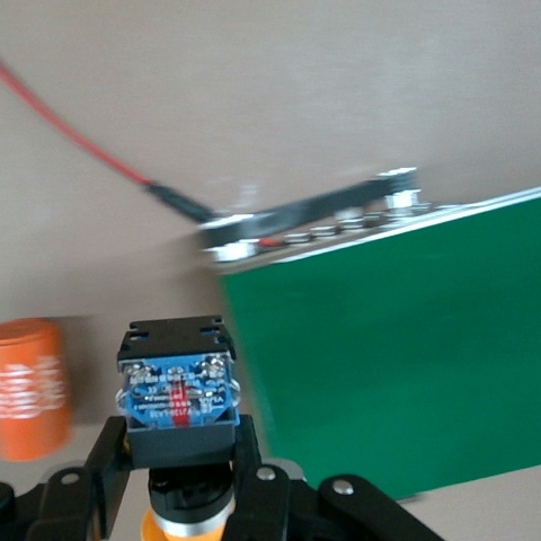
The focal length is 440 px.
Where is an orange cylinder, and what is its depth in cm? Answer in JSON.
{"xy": [25, 383], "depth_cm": 25.9}
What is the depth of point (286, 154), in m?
0.274
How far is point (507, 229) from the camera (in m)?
0.214
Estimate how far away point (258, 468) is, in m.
0.118
